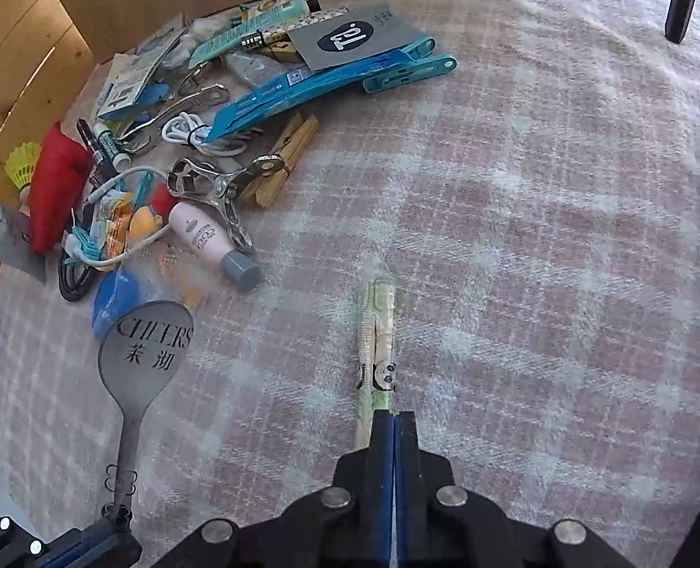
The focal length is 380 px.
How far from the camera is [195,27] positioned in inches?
11.61

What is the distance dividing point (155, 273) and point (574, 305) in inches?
9.54

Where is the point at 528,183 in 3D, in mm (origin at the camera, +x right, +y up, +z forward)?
(86, 51, 169)

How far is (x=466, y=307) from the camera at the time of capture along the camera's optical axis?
6.38 inches

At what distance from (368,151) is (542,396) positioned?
0.154m

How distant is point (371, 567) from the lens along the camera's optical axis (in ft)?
0.195

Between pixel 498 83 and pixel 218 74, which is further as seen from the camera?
pixel 218 74

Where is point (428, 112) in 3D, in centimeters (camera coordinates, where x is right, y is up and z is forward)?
(4.3, 10.0, 20.2)

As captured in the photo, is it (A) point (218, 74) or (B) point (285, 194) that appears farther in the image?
(A) point (218, 74)

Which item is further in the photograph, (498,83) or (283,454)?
(498,83)

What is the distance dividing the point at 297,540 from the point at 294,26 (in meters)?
0.317

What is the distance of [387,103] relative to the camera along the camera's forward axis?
214 mm

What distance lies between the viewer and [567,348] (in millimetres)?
142

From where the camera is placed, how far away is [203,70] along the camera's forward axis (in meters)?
0.283

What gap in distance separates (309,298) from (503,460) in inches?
4.66

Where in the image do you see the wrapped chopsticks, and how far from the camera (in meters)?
[378, 354], 0.165 meters

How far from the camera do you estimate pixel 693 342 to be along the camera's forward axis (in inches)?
4.71

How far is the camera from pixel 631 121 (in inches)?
6.27
